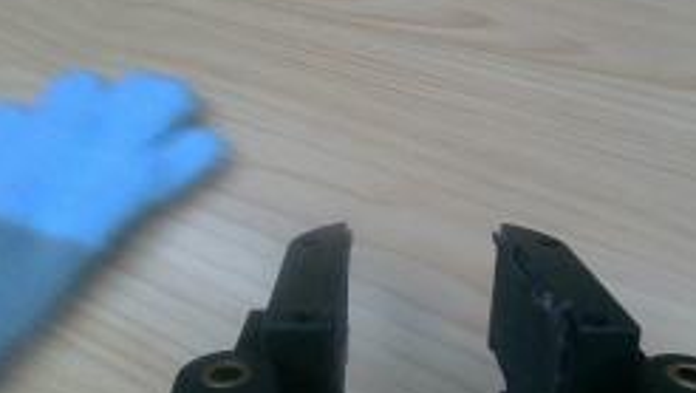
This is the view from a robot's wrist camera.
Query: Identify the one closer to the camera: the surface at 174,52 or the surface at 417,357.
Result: the surface at 417,357
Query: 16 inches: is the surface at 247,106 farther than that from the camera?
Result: No.
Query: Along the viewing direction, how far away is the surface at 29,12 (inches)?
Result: That's 10.0 inches.
